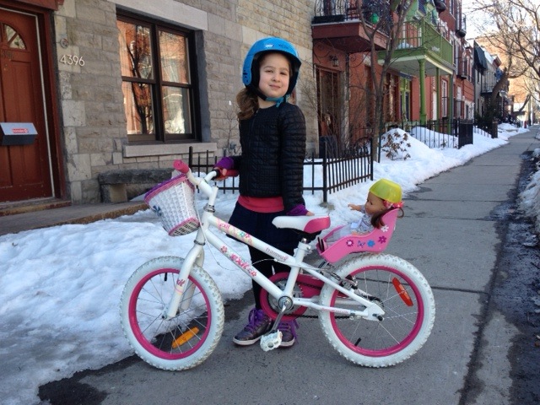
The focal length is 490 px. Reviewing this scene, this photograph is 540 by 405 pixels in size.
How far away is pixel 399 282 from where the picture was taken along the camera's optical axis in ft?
9.37

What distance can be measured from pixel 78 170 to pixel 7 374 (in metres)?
4.45

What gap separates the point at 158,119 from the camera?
8711mm

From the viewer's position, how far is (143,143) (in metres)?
8.33

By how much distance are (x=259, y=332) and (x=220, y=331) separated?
1.55ft

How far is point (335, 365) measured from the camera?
2.85m

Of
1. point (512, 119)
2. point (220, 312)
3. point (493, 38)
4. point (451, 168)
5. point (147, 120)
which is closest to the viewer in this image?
point (220, 312)

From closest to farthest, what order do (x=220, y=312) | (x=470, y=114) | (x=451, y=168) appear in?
(x=220, y=312), (x=451, y=168), (x=470, y=114)

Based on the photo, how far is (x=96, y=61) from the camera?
7074mm

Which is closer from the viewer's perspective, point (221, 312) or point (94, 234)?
point (221, 312)

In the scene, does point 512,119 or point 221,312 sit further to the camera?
point 512,119

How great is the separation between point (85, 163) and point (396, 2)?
25.6 feet

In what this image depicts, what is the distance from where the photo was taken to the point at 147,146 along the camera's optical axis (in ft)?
26.2

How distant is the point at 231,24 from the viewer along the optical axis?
1015 centimetres

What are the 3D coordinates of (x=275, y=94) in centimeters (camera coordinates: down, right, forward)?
(-63, 3, 290)

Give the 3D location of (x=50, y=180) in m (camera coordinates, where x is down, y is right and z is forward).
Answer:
(-0.29, -2.99, 6.70)

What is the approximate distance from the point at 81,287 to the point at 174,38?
6.42 metres

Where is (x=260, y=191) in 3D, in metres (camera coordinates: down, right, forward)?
(-0.06, -0.06, 2.96)

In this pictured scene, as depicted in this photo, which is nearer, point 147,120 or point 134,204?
point 134,204

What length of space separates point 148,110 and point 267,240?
6.28 meters

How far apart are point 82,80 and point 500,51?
2286cm

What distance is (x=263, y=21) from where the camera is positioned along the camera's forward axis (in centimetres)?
1130

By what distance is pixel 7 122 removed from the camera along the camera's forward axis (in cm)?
611
